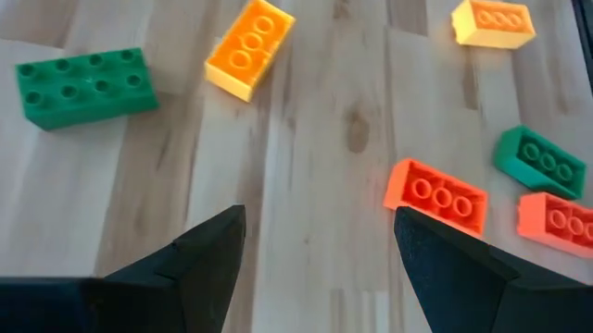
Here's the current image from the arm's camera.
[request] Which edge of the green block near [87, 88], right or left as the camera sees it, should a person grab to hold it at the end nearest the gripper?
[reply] right
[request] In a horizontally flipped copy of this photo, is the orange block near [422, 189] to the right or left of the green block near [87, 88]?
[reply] left
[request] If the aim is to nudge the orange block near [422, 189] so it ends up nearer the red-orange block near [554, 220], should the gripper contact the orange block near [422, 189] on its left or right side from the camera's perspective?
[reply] left
